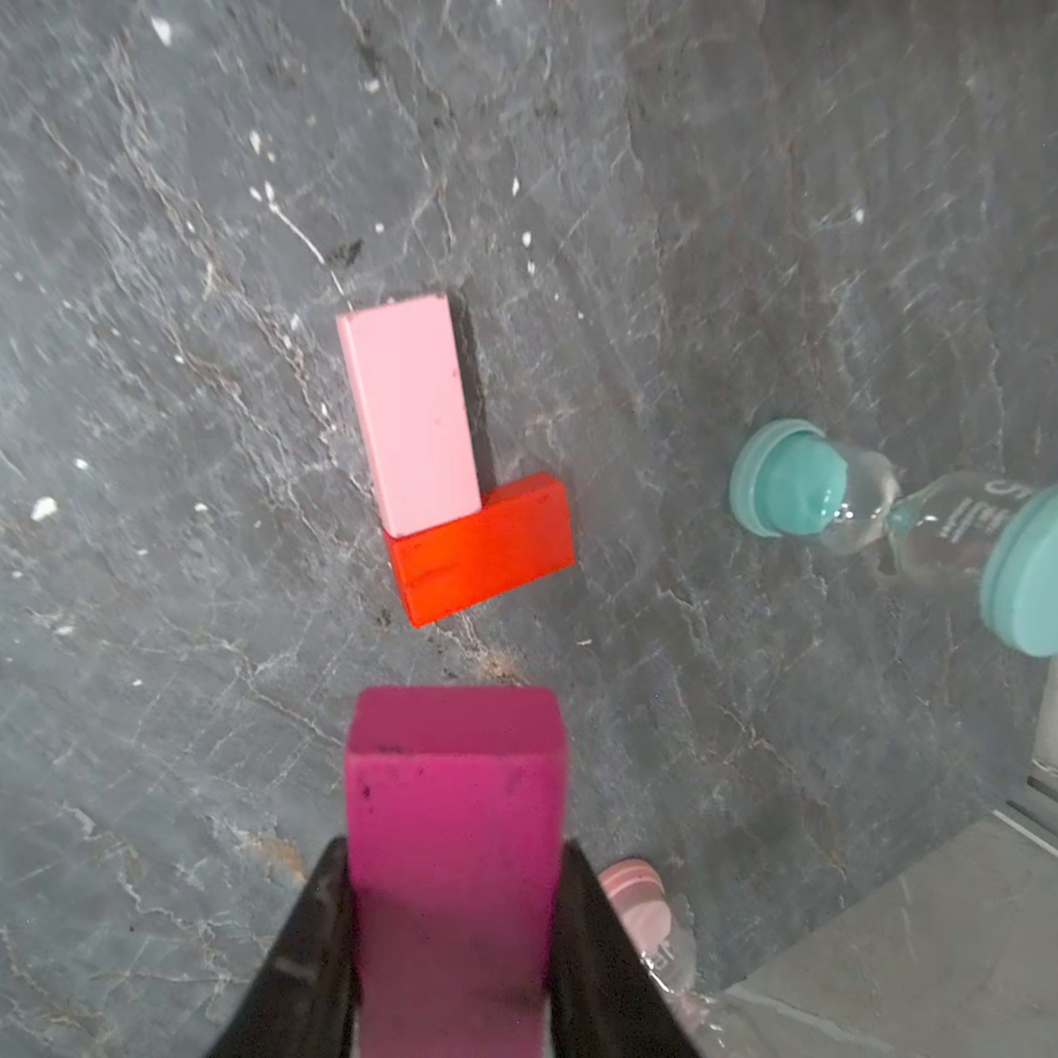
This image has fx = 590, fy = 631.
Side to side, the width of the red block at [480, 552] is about 1.1 inches.
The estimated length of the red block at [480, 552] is 2.4 inches.
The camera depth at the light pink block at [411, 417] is 6.5 inches.
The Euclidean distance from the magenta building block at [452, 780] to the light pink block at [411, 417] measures 4.3 inches.
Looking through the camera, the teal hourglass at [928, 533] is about 6.7 inches away.
